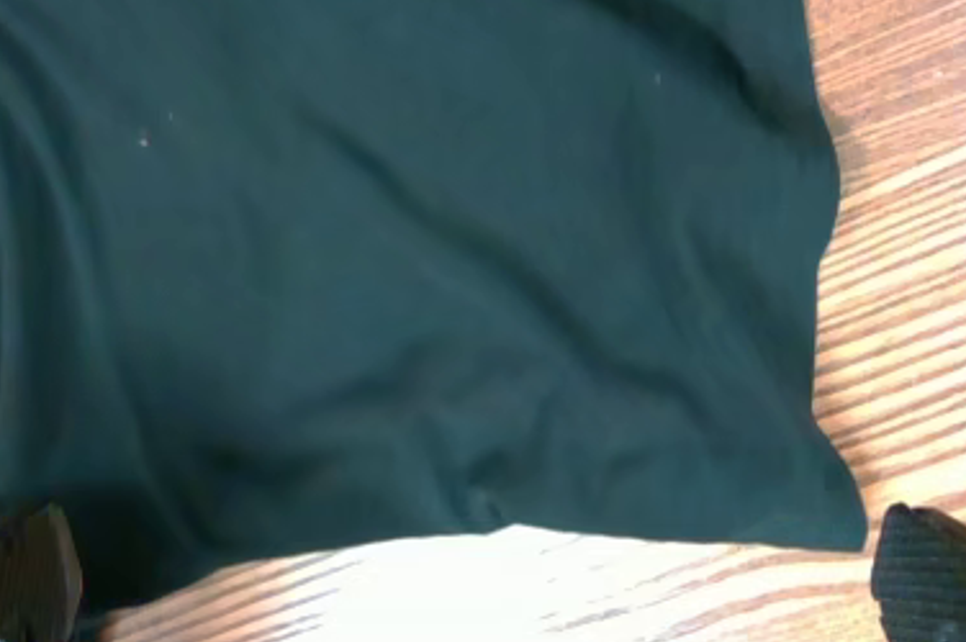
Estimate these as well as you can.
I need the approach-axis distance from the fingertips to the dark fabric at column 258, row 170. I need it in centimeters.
approx. 25.8 cm
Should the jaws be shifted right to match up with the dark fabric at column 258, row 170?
no
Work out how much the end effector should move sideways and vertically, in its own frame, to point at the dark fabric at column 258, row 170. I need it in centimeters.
left: 10.1 cm, down: 4.9 cm
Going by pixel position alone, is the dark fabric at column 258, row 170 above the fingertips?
yes
